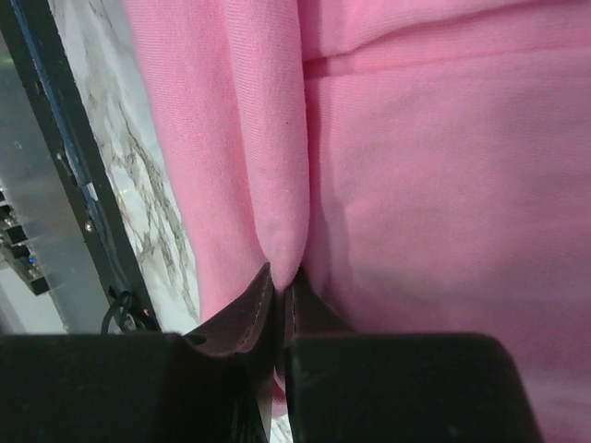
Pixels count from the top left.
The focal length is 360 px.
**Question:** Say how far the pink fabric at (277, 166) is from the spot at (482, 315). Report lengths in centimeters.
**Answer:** 7.0

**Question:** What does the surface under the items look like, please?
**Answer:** White with grey marble-like veins

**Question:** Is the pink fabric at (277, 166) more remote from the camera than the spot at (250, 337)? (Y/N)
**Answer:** Y

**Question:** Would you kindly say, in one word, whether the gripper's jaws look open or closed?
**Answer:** Closed

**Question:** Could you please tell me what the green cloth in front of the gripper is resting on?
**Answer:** The cloth is pink, not green; it's on a marble-patterned surface.

